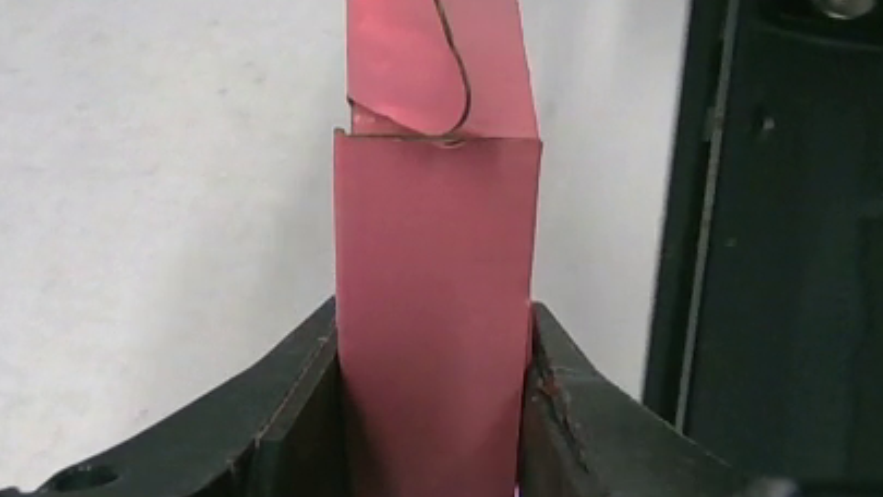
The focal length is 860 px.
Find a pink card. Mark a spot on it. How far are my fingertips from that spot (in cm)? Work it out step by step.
Where the fingertips would meet: at (437, 320), depth ≈ 14.9 cm
Pink card: at (439, 151), depth ≈ 10.4 cm
Forward = object depth − fingertip depth = 10.4 − 14.9 = -4.5 cm
Right of the fingertips ≈ 0.2 cm
Down from the fingertips ≈ -2.6 cm
Total distance = √(forward² + right² + down²) = √((-4.5)² + 0.2² + (-2.6)²) = 5.2 cm
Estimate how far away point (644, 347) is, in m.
0.35
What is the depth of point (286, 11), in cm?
40.8
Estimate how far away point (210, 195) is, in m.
0.37
